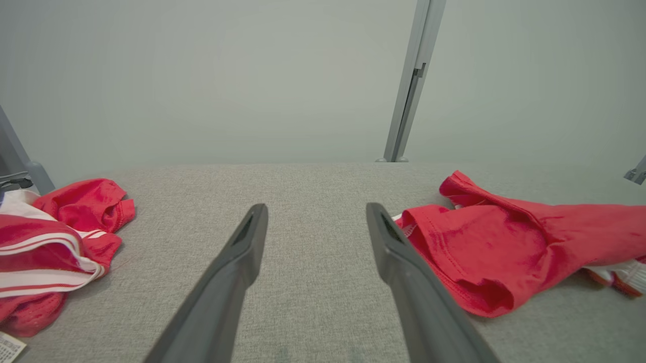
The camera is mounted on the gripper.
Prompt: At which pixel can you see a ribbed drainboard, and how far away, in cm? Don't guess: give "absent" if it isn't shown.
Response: absent

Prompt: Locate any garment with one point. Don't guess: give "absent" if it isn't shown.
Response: <504, 246>

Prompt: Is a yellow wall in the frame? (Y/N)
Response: N

